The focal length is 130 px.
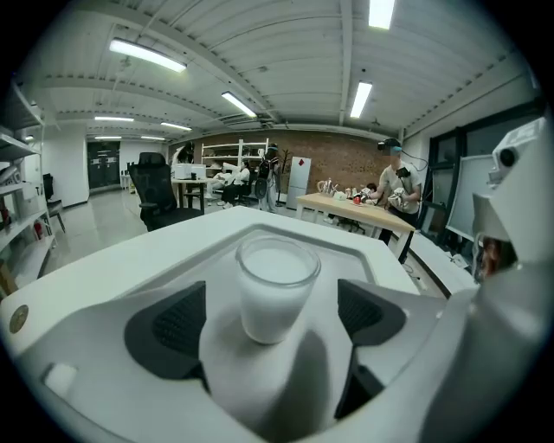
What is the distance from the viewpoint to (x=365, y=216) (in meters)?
0.80

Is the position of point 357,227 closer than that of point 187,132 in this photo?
Yes

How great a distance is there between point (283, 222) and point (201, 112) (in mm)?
4337

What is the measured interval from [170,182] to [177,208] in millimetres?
286

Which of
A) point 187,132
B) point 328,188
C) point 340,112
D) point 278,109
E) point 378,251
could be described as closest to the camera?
point 378,251

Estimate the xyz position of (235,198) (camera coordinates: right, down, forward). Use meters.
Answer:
(-0.993, -0.529, 3.029)

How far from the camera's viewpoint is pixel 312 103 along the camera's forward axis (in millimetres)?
2266

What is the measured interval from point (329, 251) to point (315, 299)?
0.392 feet

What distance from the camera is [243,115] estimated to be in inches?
121.02

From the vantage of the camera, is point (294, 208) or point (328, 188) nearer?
point (328, 188)

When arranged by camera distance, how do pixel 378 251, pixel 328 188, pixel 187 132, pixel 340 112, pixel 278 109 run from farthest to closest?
pixel 187 132
pixel 278 109
pixel 340 112
pixel 328 188
pixel 378 251

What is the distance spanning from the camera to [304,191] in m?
3.25

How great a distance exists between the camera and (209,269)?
0.494 feet

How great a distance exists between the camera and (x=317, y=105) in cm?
229.5

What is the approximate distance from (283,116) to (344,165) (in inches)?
87.23

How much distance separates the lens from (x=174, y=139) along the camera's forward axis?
4.62m

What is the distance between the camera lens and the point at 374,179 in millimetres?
2918

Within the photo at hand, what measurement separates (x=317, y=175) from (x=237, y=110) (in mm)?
2956

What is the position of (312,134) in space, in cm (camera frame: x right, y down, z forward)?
(100.6, -243.2, 322.5)

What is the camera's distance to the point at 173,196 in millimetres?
1195

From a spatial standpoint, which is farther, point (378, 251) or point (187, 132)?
point (187, 132)

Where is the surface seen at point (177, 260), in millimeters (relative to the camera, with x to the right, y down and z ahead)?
(-147, 59, 162)

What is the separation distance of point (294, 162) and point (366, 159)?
6.385 ft
